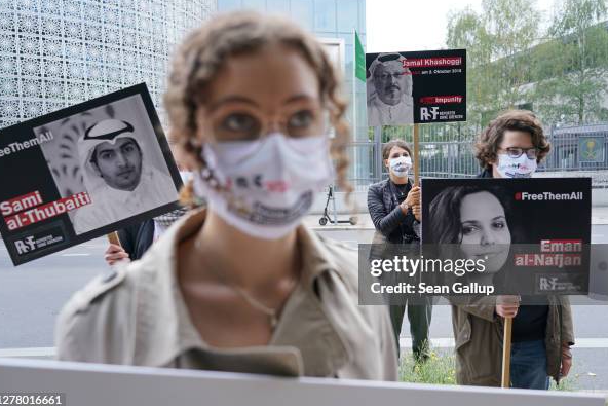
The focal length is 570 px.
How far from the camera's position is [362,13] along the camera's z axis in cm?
1237

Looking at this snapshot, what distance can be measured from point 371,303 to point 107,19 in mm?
3214

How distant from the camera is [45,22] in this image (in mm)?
5515

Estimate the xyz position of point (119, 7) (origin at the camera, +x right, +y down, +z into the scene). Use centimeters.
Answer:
(-112, -119, 344)

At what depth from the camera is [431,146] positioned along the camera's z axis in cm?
1359

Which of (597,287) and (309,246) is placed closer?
(309,246)

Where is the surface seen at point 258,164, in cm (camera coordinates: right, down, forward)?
(-8, -7, 100)

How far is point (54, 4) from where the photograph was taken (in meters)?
5.43

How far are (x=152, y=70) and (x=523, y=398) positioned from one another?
2.84 m

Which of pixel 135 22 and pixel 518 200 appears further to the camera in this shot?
pixel 135 22

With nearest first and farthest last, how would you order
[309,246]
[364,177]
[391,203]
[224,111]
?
[224,111] < [309,246] < [391,203] < [364,177]

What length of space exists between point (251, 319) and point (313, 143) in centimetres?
36

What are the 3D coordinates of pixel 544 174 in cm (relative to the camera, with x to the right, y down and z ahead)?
(620, -74, 1460)

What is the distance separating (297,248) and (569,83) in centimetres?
2029

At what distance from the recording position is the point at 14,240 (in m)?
1.78

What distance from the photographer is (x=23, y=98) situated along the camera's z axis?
6847 mm

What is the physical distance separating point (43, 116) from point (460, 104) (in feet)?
6.95

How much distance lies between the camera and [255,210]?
1.03 meters

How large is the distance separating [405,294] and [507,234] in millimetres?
456

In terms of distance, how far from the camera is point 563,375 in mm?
2528

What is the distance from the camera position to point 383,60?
307 cm

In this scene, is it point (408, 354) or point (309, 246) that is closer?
point (309, 246)

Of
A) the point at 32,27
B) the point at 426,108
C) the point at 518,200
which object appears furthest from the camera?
the point at 32,27
